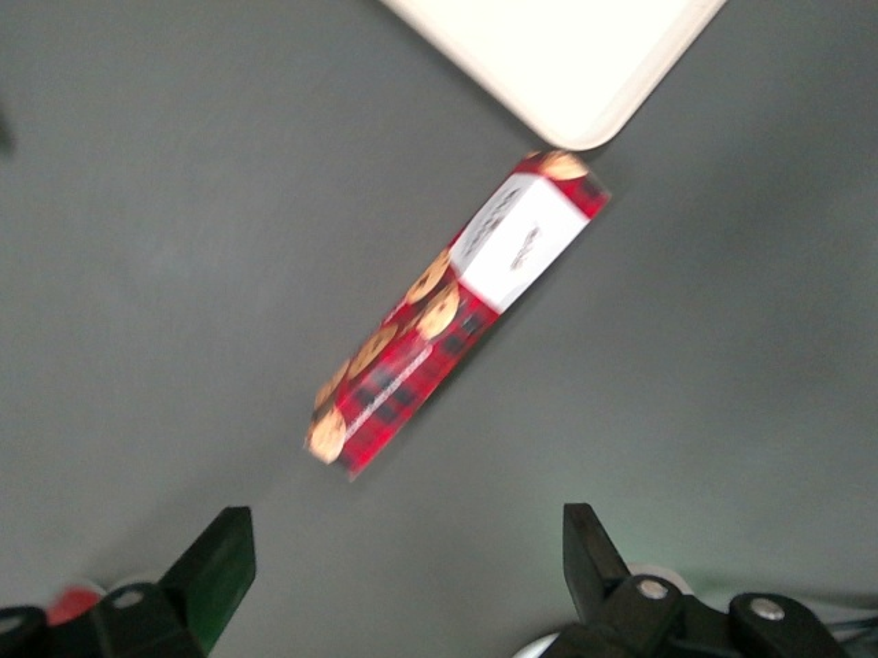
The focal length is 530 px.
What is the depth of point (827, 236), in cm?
40.6
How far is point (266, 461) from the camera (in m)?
0.420
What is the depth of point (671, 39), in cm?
36.2
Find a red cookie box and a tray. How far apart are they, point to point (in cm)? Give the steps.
Red cookie box: at (458, 310), depth ≈ 31.5 cm
Tray: at (578, 67), depth ≈ 36.4 cm
Offset across the image ≈ 18.9 cm
Depth offset = 36.4 - 31.5 = 4.9 cm
Straight-line distance = √(offset across the image² + depth offset²) = √(18.9² + 4.9²) = 19.5 cm
